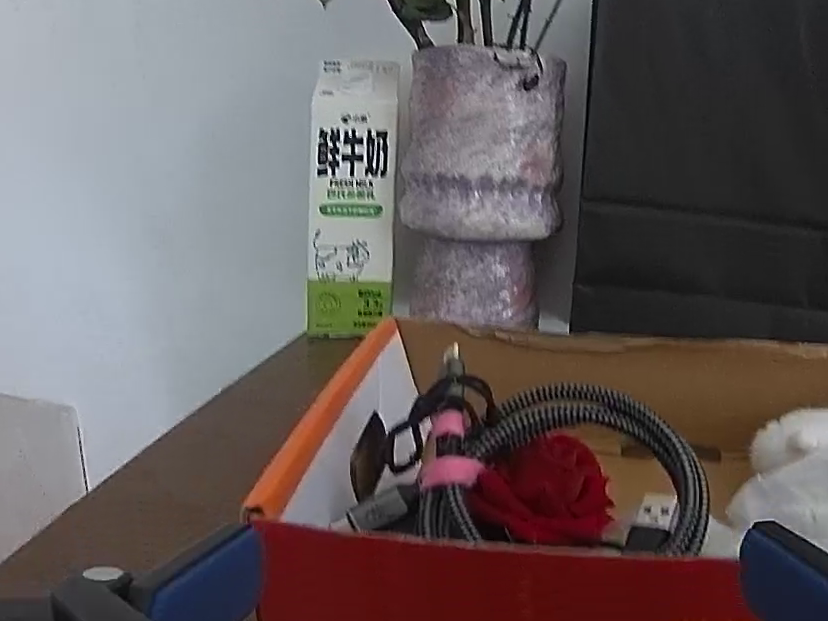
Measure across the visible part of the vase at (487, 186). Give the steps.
Actual span ≈ 11.9 cm
Edges: (404, 182), (557, 190)
Apparent span = √((557 − 404)² + (190 − 182)²) = 153 px
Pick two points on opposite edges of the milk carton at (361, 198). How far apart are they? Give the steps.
Actual span ≈ 6.8 cm
Edges: (310, 198), (393, 199)
Apparent span = √((393 − 310)² + (199 − 198)²) = 83 px
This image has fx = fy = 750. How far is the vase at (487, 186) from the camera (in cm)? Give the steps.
Depth = focal length × actual span ÷ apparent span = 750 × 11.9 ÷ 153 = 58.3 cm
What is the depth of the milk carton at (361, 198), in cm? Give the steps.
Depth = focal length × actual span ÷ apparent span = 750 × 6.8 ÷ 83 = 61.4 cm
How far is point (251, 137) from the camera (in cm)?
68.4
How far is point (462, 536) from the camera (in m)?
0.222
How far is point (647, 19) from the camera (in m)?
0.523
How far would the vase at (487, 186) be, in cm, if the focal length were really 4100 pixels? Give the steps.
Depth = focal length × actual span ÷ apparent span = 4100 × 11.9 ÷ 153 = 318.9 cm
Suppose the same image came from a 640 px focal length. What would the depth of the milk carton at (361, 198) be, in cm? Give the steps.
Depth = focal length × actual span ÷ apparent span = 640 × 6.8 ÷ 83 = 52.4 cm
